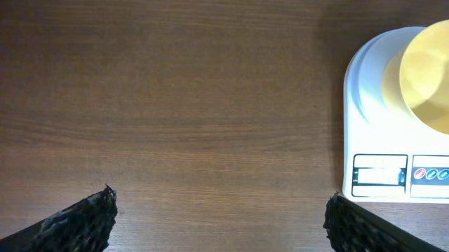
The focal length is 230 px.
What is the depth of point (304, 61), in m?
0.315
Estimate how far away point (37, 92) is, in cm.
31.7
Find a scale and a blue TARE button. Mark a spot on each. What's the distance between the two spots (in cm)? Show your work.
Scale: pixel (396, 147), depth ≈ 28.3 cm
Blue TARE button: pixel (431, 175), depth ≈ 28.4 cm
Gap in the image plane ≈ 5.7 cm
Depth gap = 28.4 - 28.3 = 0.1 cm
Straight-line distance = √(gap in the image plane² + depth gap²) = √(5.7² + 0.1²) = 5.7 cm
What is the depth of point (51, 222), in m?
0.065
